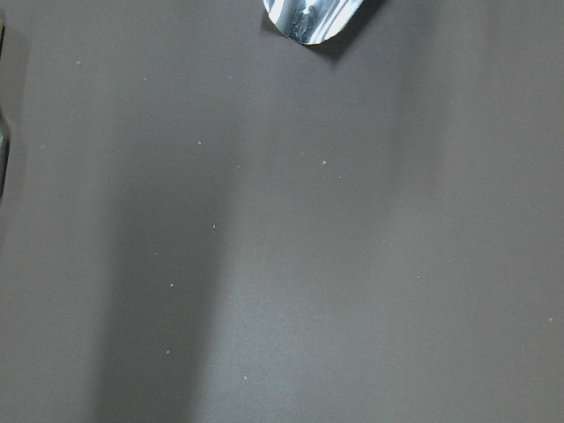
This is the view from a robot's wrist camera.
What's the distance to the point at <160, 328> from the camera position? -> Approximately 33.0 centimeters
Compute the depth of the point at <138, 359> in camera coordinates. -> Approximately 33.1 centimeters
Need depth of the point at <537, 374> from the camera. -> Approximately 32.6 centimeters
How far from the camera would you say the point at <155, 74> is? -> Approximately 32.7 centimeters
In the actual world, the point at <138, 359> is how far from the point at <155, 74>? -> Approximately 23.1 centimeters
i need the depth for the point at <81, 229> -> Approximately 33.0 centimeters
